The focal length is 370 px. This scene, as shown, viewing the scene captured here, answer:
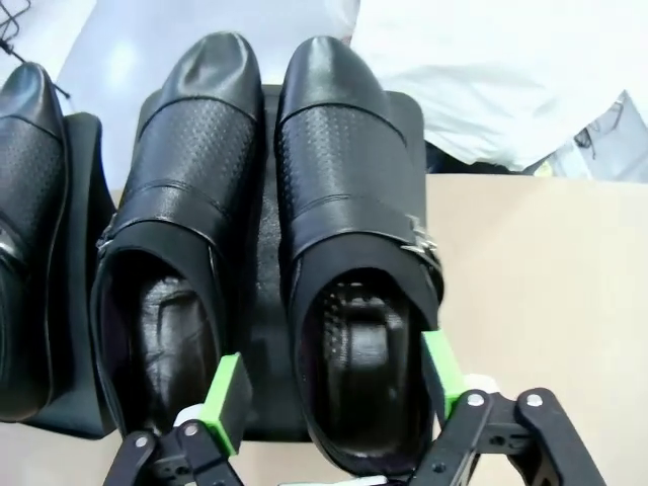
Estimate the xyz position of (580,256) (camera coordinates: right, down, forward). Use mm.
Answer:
(303, 9, 363)

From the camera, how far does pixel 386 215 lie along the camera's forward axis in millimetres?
145

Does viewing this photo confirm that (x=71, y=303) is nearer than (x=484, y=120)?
Yes

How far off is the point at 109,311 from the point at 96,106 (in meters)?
1.648

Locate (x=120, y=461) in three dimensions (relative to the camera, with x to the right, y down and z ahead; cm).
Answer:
(-5.9, 6.2, 8.3)

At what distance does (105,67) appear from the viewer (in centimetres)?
142.7

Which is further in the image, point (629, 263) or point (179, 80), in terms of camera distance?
point (629, 263)

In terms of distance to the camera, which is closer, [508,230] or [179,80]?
[179,80]

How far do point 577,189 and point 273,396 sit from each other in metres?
0.429

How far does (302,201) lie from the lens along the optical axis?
16.4cm

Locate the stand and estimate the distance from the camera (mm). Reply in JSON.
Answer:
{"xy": [265, 335], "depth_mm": 236}

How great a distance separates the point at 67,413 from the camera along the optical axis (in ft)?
0.700

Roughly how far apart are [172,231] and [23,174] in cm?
14.5

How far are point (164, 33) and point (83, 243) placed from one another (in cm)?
176.5

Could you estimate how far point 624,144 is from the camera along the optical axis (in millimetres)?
1560

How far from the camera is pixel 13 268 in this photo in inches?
6.37

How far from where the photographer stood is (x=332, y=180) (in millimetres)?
167

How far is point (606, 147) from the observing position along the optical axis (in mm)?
1532
